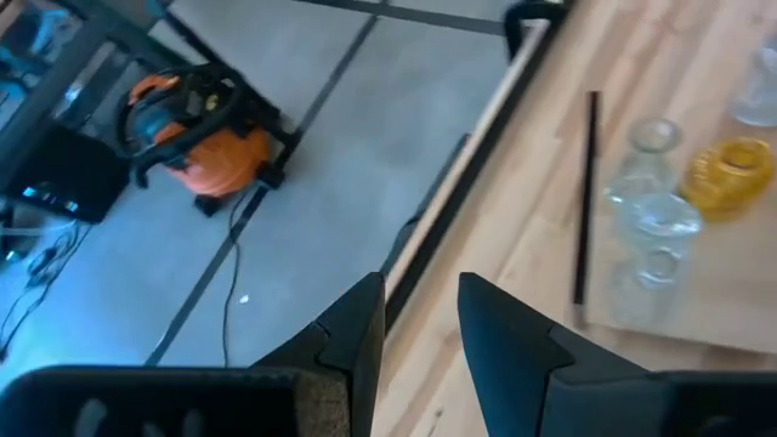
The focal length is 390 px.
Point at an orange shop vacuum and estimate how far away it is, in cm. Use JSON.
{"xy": [190, 115], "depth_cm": 157.7}
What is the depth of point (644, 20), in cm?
56.7
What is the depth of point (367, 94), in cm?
193.0
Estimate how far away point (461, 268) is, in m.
0.543
